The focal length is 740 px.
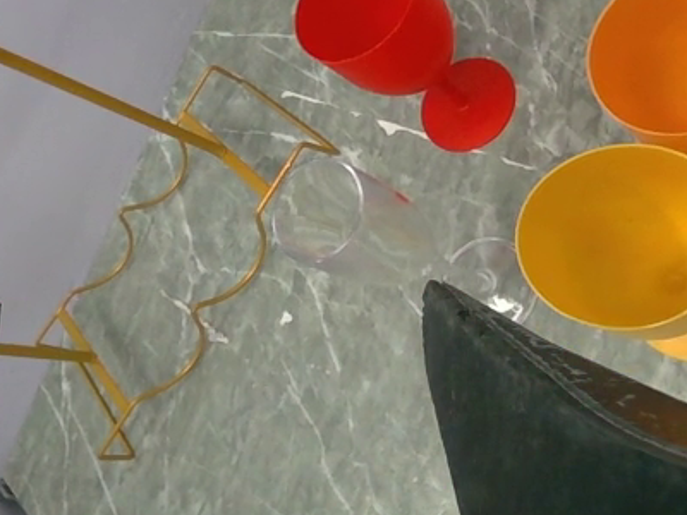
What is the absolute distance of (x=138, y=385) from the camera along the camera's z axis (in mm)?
705

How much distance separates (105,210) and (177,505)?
0.317 metres

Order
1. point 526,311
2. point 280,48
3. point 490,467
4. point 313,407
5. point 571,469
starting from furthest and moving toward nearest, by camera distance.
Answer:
point 280,48, point 313,407, point 526,311, point 490,467, point 571,469

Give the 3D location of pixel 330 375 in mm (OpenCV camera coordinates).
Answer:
(-12, 91, 591)

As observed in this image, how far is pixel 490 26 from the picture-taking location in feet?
1.891

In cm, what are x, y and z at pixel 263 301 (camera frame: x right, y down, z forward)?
(-7.1, 3.7, 64.3)

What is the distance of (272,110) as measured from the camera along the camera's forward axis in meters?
0.682

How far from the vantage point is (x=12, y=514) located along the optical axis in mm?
775

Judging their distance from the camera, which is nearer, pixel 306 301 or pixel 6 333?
pixel 306 301

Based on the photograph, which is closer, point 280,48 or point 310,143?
point 310,143

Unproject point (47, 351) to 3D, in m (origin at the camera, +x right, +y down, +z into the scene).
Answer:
(-0.264, 0.084, 0.635)

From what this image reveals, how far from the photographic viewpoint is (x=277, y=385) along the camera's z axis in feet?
2.021

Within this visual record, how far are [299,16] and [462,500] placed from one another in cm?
38.1

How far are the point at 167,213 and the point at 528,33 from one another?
0.377m

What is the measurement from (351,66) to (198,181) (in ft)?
1.067

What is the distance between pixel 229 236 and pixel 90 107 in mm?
202

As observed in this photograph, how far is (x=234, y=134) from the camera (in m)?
0.705

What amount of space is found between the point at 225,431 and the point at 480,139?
31.8 cm

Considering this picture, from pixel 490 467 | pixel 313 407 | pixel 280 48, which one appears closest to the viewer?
pixel 490 467

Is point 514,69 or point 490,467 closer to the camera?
point 490,467

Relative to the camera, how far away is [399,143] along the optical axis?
60.0 cm

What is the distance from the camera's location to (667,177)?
35.2cm

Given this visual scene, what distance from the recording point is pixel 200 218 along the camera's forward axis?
70.6 cm
